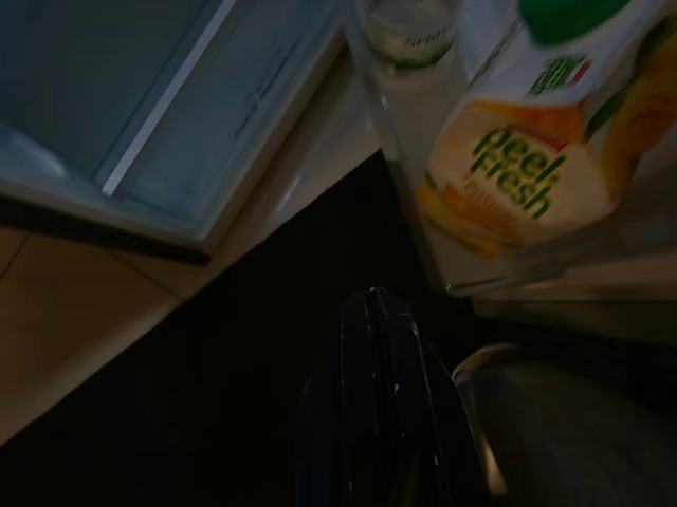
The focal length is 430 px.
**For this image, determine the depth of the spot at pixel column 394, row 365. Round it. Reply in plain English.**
The camera is 8 cm from the spot at pixel column 394, row 365.

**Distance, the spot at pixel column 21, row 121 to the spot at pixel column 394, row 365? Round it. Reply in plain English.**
They're about 54 cm apart.

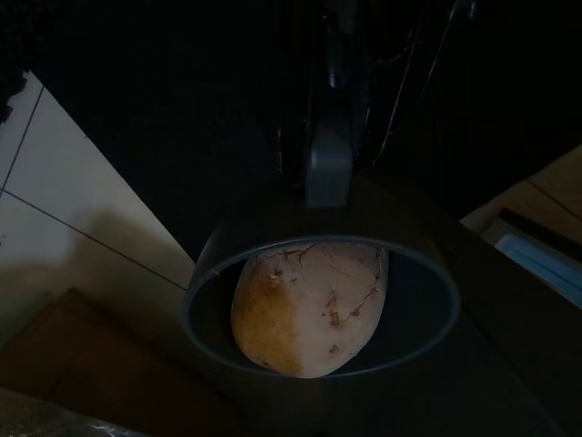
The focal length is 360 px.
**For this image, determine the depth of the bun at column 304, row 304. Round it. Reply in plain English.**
The camera is 12 cm from the bun at column 304, row 304.

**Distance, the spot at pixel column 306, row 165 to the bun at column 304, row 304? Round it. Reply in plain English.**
They're about 6 cm apart.

